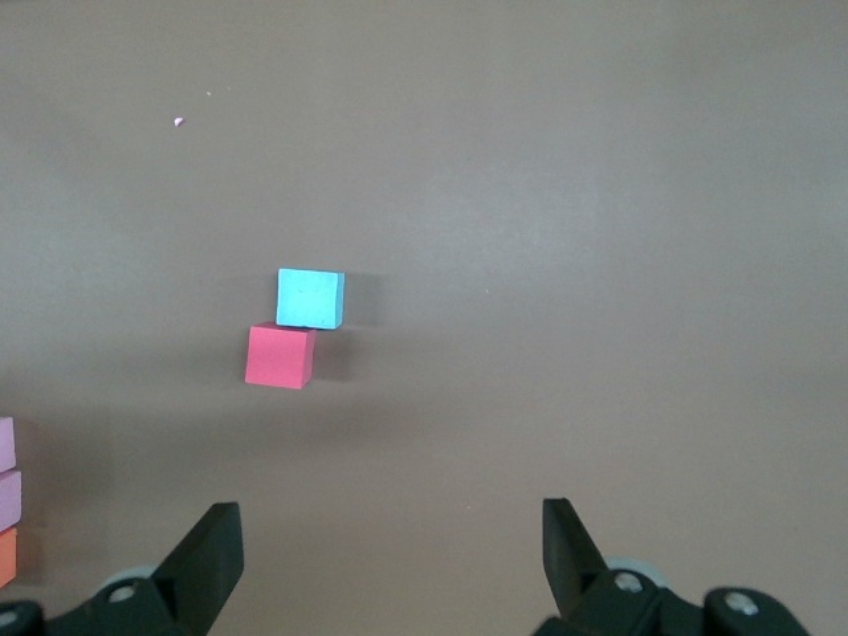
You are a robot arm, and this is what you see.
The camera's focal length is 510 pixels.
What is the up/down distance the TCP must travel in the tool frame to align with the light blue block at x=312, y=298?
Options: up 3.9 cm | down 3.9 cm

up 3.9 cm

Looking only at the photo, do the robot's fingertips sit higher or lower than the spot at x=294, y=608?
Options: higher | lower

higher

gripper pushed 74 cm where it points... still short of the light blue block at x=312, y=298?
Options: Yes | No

No

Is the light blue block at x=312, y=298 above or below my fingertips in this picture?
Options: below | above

above

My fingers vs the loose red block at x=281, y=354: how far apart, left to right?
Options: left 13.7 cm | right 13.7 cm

left 13.7 cm

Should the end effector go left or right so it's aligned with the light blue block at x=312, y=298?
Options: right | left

left

